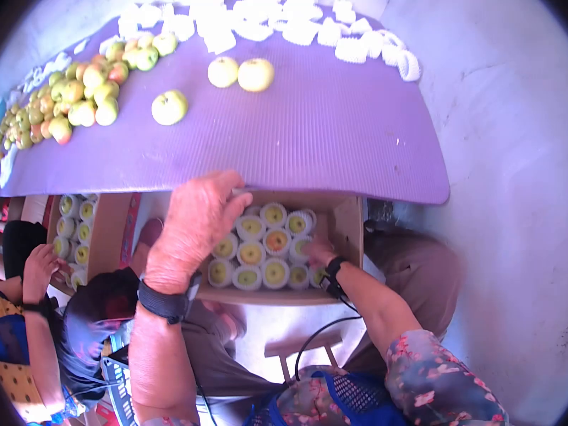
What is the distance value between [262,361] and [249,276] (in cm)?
33.0

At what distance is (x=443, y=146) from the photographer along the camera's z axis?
37.7cm

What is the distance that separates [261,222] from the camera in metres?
0.635

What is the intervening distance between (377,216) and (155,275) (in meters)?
0.702

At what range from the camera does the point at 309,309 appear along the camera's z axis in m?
0.680

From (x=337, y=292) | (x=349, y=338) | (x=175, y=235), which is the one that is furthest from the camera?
(x=349, y=338)

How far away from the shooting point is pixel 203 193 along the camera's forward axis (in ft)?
0.683

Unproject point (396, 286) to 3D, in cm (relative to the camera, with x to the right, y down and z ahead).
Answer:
(20.4, 13.3, 34.3)

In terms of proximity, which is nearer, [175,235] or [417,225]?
[175,235]

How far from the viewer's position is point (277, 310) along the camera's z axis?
0.675m

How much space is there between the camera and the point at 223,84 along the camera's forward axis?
35.7 centimetres

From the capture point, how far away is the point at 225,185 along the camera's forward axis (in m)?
0.223

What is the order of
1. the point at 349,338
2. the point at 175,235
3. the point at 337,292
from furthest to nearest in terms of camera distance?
the point at 349,338
the point at 337,292
the point at 175,235

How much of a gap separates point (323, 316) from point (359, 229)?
35.5 centimetres

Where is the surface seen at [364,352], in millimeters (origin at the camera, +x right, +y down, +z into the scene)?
(158, 275, 346)

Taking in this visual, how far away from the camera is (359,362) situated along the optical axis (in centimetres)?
33.5

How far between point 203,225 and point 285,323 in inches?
23.17

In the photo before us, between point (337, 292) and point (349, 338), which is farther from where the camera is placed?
point (349, 338)

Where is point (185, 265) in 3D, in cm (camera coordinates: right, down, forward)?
(-9.7, 5.0, 19.4)

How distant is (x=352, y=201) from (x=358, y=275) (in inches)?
8.74

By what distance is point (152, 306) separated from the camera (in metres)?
0.174

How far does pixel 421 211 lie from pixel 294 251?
0.367 meters
